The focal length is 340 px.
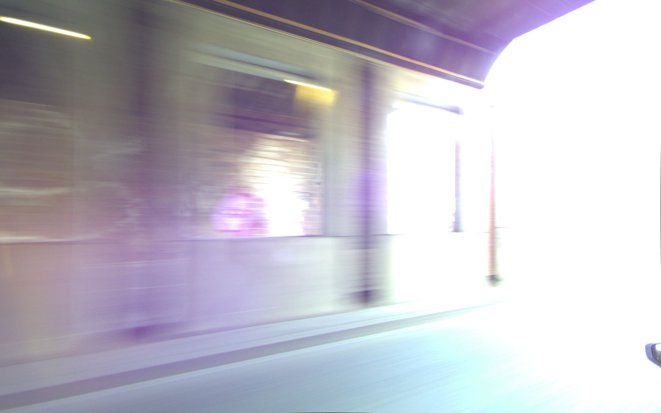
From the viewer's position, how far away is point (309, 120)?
5.40m

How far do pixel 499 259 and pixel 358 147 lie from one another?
402 centimetres

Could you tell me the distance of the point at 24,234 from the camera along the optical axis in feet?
26.5

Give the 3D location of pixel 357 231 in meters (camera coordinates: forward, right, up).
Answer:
(5.36, 0.39, -0.34)

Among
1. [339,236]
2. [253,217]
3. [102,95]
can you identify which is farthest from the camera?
[253,217]

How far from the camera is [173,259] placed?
392 cm

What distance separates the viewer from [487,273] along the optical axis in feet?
23.2

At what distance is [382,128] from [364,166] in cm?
68

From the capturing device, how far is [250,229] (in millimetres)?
10844

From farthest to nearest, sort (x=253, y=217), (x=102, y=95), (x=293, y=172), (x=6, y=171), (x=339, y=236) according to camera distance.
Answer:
1. (x=293, y=172)
2. (x=253, y=217)
3. (x=6, y=171)
4. (x=339, y=236)
5. (x=102, y=95)

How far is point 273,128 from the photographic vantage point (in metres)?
11.2

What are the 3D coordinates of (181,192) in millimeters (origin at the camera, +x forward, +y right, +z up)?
(3981, -1780, 191)

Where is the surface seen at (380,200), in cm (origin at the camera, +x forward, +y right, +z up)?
(553, 78, 14)

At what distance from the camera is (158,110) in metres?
4.09

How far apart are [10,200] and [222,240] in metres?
7.22

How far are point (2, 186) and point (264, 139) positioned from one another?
21.5 ft

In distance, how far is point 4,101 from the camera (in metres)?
7.95

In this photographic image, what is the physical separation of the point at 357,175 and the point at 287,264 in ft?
5.81

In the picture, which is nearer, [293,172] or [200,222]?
[200,222]

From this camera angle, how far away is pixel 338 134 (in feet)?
16.7

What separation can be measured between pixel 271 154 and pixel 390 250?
6805 mm

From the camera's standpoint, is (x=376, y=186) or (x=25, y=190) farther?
(x=25, y=190)

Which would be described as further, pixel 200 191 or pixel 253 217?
pixel 253 217
